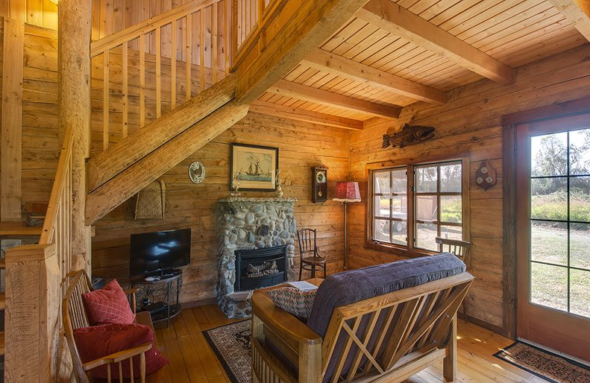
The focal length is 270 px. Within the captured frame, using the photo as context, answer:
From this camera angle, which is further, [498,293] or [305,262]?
[305,262]

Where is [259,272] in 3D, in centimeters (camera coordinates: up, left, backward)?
(-112, 49, -374)

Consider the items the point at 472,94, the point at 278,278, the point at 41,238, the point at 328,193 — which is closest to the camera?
the point at 41,238

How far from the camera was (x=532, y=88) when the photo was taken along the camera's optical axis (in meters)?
2.75

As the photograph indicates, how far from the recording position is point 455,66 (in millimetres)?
2898

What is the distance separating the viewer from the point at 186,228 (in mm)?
3490

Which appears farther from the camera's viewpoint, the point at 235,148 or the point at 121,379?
the point at 235,148

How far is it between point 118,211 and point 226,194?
1.31 meters

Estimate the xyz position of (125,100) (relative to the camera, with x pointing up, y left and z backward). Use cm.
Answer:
(78, 144, -229)

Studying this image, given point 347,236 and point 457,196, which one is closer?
point 457,196

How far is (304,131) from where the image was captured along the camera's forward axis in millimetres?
4609

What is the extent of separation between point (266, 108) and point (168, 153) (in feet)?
6.19

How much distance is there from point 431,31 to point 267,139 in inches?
102

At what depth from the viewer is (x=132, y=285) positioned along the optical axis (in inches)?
112

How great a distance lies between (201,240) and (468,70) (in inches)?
150

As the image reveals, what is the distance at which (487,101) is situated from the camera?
3.10 m

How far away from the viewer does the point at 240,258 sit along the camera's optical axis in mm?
3589

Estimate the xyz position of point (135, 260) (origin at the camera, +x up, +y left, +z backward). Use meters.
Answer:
(-0.75, 1.73, -2.92)

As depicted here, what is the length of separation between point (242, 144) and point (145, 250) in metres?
1.86

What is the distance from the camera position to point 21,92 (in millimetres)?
2567

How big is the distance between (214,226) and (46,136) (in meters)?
2.00

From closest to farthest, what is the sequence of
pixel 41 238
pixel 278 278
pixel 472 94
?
1. pixel 41 238
2. pixel 472 94
3. pixel 278 278

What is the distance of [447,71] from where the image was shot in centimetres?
301
